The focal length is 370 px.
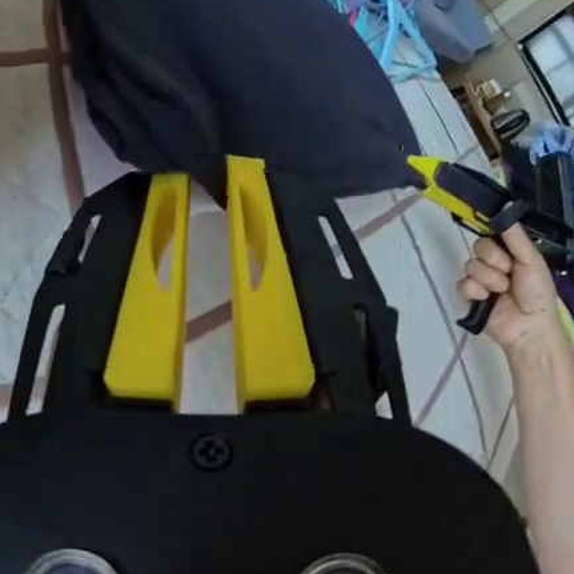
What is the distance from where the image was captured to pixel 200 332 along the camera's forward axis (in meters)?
0.281

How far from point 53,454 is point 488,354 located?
75.4 cm

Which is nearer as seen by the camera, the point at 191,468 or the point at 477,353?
the point at 191,468

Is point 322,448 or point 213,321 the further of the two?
point 213,321

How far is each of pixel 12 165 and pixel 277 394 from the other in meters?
0.239

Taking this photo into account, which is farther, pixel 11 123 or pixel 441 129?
pixel 441 129

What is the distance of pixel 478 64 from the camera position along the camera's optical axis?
3.601 metres

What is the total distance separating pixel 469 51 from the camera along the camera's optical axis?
3.238m

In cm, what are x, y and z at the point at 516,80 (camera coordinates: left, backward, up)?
(-277.1, -350.6, 204.2)

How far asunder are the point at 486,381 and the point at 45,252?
699 mm

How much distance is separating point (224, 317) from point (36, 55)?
267 mm

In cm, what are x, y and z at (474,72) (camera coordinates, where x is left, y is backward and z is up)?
(-230.3, -362.0, 220.7)

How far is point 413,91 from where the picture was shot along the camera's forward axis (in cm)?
81.0

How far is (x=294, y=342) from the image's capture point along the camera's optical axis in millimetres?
80

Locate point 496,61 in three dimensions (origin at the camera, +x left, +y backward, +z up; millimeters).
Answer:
(-2607, -3556, 2315)

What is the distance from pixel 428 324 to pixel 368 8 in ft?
2.291

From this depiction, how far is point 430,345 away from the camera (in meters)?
0.525

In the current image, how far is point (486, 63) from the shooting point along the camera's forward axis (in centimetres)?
358.0

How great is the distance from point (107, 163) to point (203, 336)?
0.152m

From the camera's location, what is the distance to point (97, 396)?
65mm

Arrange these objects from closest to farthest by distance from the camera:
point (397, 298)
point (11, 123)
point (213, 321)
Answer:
point (11, 123), point (213, 321), point (397, 298)

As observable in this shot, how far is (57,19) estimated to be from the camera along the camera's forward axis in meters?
0.221

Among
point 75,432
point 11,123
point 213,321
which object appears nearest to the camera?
point 75,432
